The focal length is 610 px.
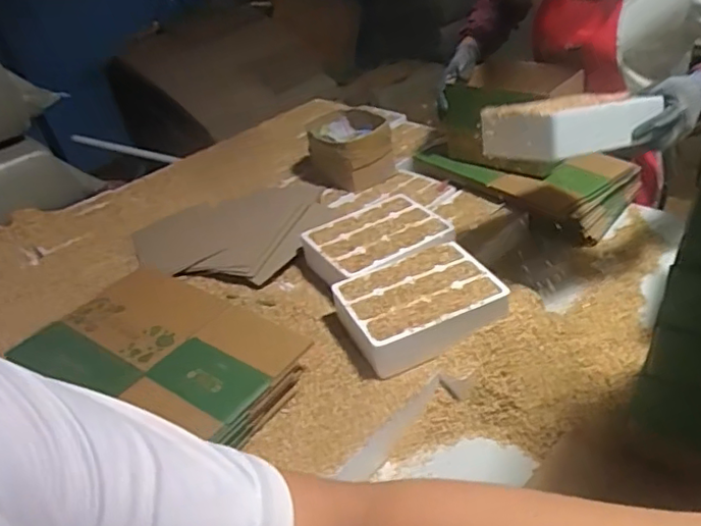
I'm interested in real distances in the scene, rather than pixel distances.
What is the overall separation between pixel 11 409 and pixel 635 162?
1.446 m

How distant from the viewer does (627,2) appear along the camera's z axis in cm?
119.9

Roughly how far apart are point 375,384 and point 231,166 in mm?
990

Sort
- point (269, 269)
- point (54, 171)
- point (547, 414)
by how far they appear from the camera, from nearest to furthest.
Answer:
1. point (547, 414)
2. point (269, 269)
3. point (54, 171)

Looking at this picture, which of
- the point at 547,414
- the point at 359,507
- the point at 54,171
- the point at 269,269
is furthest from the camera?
the point at 54,171

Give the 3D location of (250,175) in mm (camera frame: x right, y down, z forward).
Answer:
(-275, -240, 1696)

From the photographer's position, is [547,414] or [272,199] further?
[272,199]

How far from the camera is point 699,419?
682 mm

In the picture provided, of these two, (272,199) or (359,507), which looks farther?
(272,199)

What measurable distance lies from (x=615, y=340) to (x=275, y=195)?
83.2 centimetres

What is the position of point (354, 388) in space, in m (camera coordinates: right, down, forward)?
(0.006, 0.192, 0.928)

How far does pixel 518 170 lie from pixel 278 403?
782 mm

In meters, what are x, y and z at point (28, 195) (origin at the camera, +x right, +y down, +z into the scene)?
(-0.818, -0.172, 1.605)

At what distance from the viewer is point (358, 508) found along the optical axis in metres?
0.319

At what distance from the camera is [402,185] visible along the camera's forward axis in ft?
4.805

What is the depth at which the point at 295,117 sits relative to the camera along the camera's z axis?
1.907m

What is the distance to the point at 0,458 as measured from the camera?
226mm

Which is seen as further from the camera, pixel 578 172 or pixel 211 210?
pixel 211 210

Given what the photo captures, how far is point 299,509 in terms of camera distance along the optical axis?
318mm

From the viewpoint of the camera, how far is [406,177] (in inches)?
58.59

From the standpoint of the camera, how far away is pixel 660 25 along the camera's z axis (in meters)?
1.176

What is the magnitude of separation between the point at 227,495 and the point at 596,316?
0.927 metres

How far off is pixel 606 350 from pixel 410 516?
79.1 centimetres
